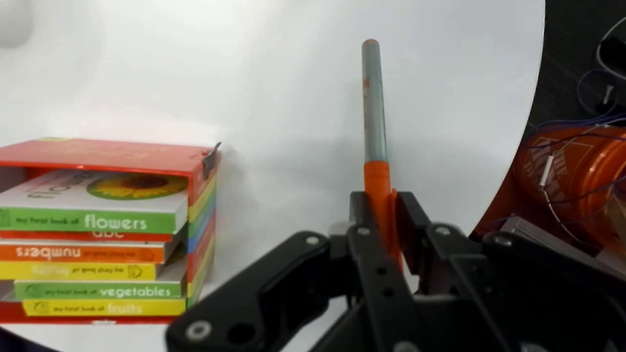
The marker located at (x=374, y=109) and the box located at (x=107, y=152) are 7 inches apart.
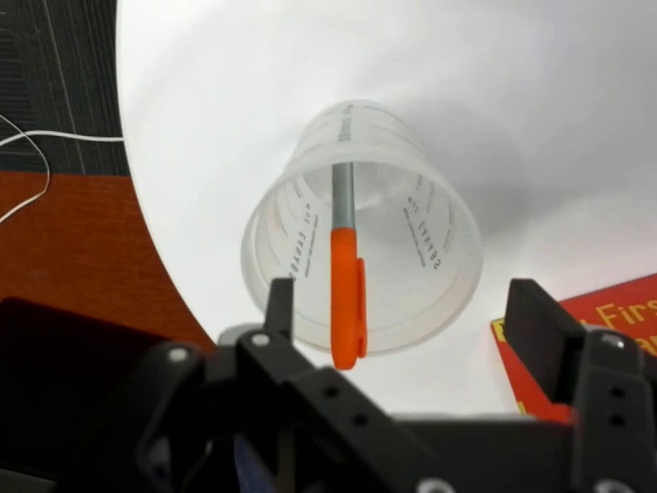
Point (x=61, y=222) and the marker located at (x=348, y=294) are 43 inches apart.
